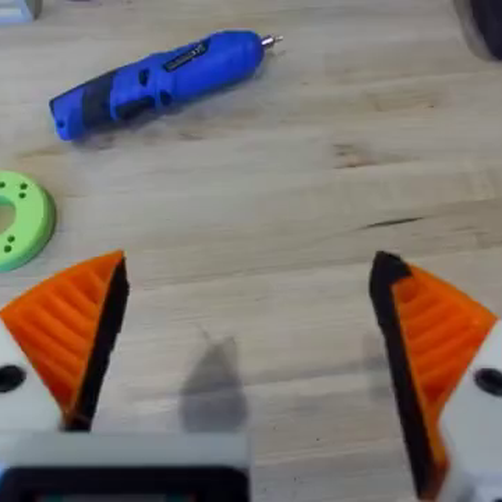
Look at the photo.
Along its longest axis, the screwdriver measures 22 centimeters.
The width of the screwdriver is 5 centimeters.
